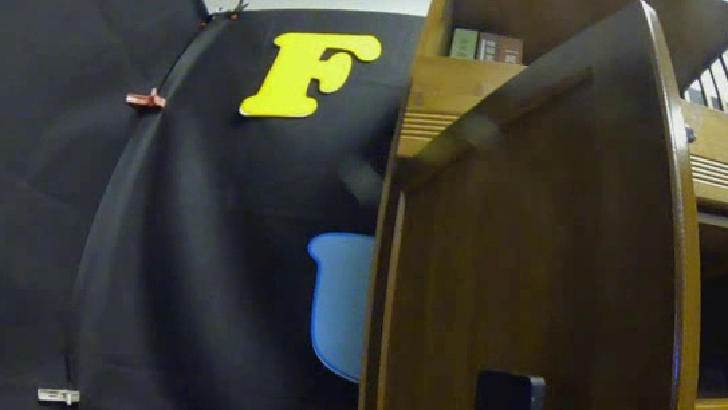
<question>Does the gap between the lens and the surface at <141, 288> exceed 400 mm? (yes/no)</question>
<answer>Yes.</answer>
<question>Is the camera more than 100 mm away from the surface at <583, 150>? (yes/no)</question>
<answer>Yes.</answer>
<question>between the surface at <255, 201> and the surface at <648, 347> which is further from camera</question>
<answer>Looks like the surface at <255, 201>.</answer>
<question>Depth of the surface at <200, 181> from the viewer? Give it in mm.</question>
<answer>I'd estimate 907 mm.</answer>
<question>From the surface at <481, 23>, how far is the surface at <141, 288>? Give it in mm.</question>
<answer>It's about 929 mm.</answer>
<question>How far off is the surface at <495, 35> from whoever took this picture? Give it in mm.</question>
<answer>762 mm from the camera.</answer>
